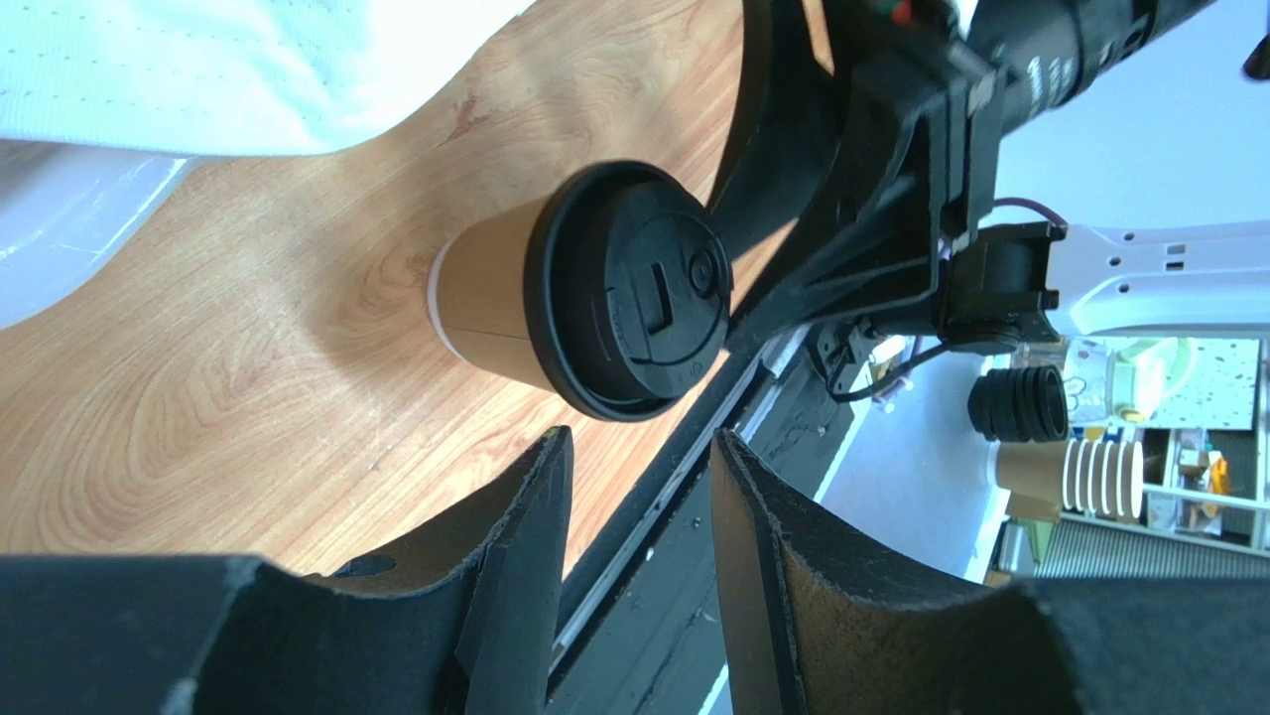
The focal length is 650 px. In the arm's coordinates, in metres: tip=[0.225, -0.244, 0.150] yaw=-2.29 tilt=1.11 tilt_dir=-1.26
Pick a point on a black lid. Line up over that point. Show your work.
Black lid: pixel (628, 271)
Where the gripper would land: (375, 407)
Error right in the picture ≈ 0.033 m
Error up in the picture ≈ 0.047 m
Picture right, in the arm's axes = (cos(yaw), sin(yaw)) = (cos(-2.29), sin(-2.29)) = (-0.659, -0.752)
Picture up, in the arm's axes = (-sin(yaw), cos(yaw)) = (0.752, -0.659)
Move = error right × picture right + error up × picture up = 0.033 × (-0.659, -0.752) + 0.047 × (0.752, -0.659) = (0.014, -0.056) m
New position = tip + move = (0.225, -0.244) + (0.014, -0.056) = (0.239, -0.300) m
Distance to move = √(0.014² + (-0.056)²) = 0.058 m
Lined up already (within 0.02 m)? 0.058 ≥ 0.02, so no
